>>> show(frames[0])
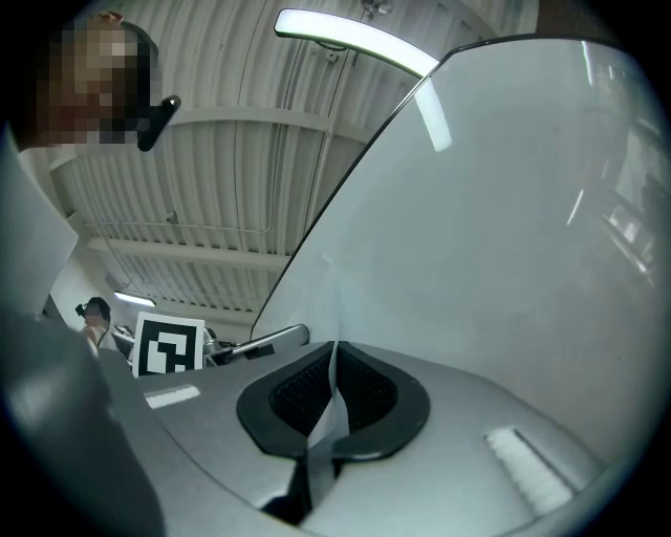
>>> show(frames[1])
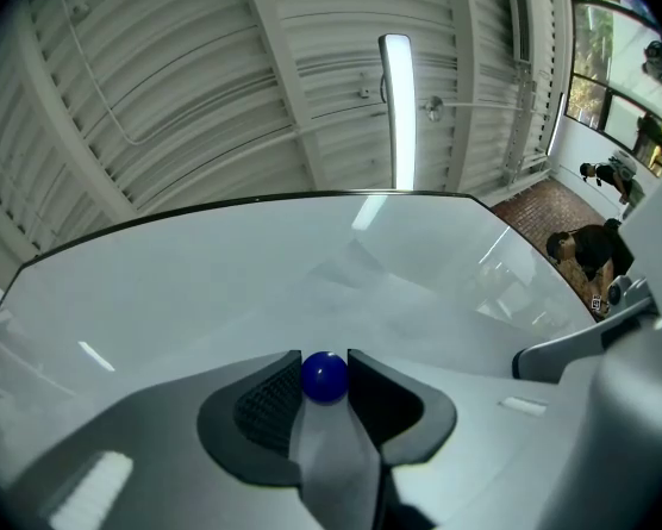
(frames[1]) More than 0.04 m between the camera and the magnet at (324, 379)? yes
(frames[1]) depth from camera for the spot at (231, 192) around 1.26 m
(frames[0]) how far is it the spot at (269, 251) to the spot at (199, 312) around 2.04 m
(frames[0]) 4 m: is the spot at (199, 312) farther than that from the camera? no
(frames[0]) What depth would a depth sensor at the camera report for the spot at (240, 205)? around 1.38 m
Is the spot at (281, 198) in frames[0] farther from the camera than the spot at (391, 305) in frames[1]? yes
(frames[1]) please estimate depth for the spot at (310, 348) around 0.11 m
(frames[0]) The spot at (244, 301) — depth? around 2.37 m
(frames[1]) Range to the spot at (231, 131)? around 0.92 m
